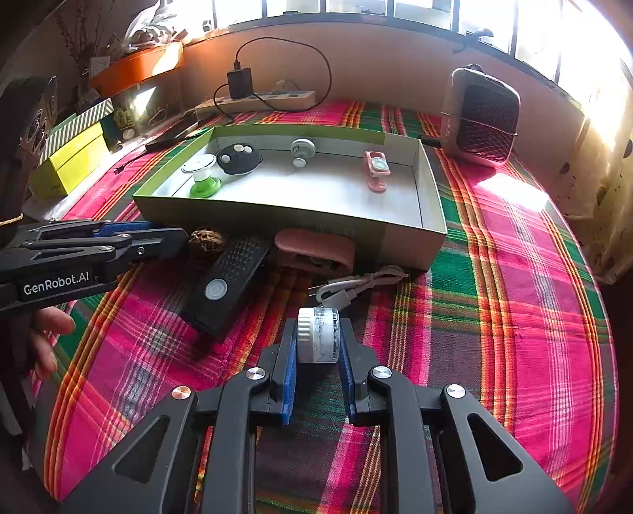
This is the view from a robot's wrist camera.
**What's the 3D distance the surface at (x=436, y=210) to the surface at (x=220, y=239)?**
14.3 cm.

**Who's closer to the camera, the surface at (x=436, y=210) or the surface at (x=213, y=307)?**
The surface at (x=213, y=307).

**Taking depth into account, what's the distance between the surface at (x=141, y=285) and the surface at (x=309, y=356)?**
13.7 cm.

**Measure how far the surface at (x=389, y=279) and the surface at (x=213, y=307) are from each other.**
9.9 cm.

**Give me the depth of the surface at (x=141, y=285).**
14.8 cm.

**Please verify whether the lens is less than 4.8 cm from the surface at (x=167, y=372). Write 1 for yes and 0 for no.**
0

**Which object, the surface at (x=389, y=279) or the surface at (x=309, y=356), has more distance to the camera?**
The surface at (x=389, y=279).

